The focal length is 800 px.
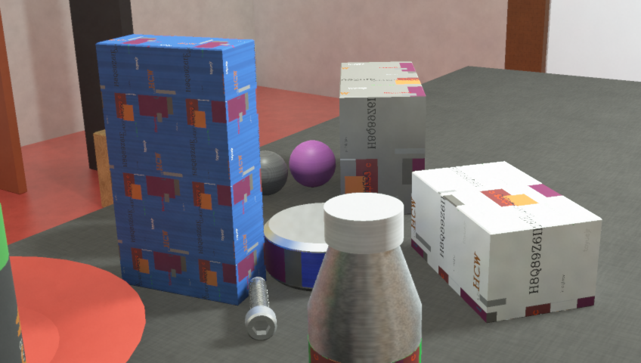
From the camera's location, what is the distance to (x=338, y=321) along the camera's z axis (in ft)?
0.974

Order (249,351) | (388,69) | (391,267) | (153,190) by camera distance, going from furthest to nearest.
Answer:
(388,69) → (153,190) → (249,351) → (391,267)

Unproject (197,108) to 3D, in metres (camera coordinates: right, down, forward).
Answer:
(-0.074, -0.044, 0.485)

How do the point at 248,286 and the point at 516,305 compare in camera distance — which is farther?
the point at 248,286

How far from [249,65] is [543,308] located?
9.27 inches

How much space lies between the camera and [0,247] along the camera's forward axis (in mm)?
291

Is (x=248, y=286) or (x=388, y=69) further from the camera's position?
(x=388, y=69)

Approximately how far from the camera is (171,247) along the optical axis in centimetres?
52.7

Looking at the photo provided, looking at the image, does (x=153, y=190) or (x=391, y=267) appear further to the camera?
(x=153, y=190)

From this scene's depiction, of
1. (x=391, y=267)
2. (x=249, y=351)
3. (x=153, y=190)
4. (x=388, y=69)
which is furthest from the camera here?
(x=388, y=69)

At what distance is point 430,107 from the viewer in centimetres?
102.0

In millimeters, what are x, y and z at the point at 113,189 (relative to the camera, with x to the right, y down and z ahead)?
(-137, 5, 532)

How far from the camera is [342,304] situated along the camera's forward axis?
0.296 metres

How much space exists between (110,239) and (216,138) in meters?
0.191

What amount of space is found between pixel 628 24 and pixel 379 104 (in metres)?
1.083

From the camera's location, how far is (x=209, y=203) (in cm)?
50.3

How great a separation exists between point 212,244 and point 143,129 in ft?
0.276

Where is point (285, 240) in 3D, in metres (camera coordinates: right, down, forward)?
(-0.023, 0.039, 0.533)

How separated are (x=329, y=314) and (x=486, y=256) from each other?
0.204 meters

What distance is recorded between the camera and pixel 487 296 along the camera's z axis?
48.4 cm

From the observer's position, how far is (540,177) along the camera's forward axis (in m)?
0.750

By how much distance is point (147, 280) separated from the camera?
21.42 inches

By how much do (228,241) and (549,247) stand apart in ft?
0.647
